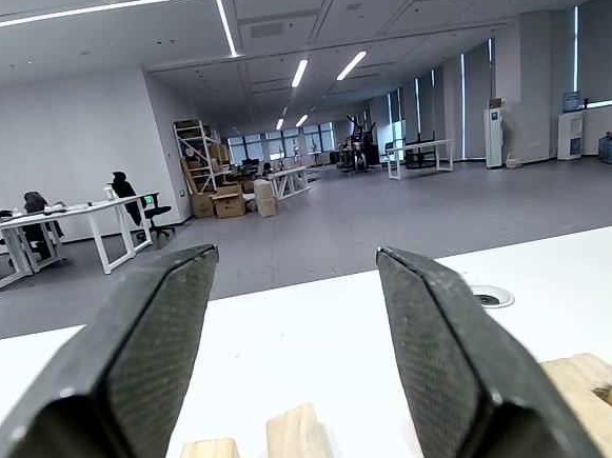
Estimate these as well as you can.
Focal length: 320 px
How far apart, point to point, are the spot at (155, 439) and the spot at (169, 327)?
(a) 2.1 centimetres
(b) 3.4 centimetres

(a) 2.1 centimetres

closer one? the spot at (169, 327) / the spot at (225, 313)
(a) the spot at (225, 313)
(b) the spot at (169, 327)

(b) the spot at (169, 327)

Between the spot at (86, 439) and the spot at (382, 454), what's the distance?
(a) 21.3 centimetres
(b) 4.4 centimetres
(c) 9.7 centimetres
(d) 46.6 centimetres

(a) 21.3 centimetres

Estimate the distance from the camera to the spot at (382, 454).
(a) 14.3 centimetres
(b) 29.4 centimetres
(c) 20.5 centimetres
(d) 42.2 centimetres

(c) 20.5 centimetres

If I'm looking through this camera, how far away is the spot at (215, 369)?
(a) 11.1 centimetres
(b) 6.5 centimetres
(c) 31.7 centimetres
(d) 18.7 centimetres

(c) 31.7 centimetres

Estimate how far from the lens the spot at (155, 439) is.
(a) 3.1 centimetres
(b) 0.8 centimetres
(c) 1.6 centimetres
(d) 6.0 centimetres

(d) 6.0 centimetres

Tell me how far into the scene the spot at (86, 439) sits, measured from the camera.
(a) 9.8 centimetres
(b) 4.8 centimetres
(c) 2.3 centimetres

(b) 4.8 centimetres

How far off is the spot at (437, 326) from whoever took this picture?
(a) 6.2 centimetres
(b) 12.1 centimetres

(a) 6.2 centimetres

